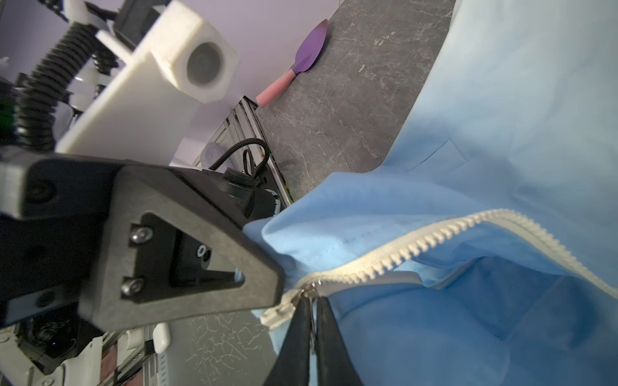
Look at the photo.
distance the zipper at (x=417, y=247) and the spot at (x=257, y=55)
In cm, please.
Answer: 54.4 centimetres.
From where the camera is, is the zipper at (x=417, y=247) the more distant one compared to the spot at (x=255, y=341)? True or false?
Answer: False.
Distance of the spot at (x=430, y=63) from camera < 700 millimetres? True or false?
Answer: True.
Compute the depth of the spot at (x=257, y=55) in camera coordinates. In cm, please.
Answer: 50.4 centimetres.
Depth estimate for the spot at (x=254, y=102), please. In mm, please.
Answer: 582 millimetres.
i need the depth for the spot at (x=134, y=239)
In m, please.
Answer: 0.088 metres.
